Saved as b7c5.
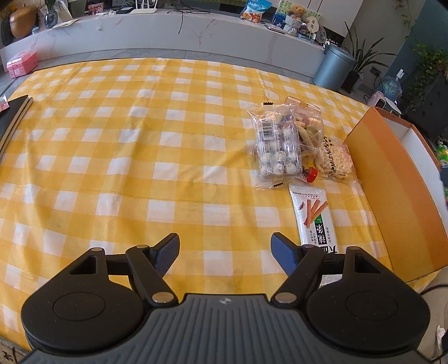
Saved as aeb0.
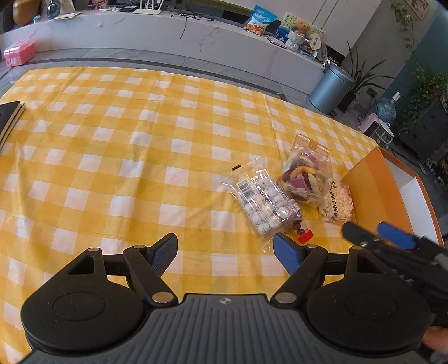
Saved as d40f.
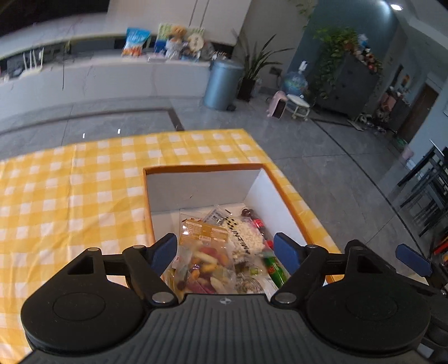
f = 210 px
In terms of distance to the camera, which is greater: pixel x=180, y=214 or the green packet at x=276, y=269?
pixel x=180, y=214
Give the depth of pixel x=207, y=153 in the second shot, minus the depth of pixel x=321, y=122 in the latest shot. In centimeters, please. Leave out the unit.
-192.3
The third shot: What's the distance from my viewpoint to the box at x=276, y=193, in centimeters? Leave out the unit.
35.3
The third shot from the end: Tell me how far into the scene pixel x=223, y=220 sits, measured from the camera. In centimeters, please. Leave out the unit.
23.5
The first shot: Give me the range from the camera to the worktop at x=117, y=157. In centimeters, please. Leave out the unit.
24.9
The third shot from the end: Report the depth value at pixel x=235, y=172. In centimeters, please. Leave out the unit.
27.7
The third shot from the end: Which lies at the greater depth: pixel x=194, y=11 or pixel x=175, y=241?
pixel x=194, y=11
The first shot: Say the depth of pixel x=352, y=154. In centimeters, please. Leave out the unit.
33.8
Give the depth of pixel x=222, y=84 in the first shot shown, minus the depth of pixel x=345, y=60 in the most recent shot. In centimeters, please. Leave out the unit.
-147.7
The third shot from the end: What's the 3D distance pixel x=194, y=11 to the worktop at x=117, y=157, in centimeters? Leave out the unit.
160.1
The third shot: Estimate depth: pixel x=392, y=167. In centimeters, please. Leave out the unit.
224.3
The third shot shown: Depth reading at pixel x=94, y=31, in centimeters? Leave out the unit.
101.8
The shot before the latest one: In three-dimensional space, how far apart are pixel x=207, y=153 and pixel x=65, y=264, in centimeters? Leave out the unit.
24.7
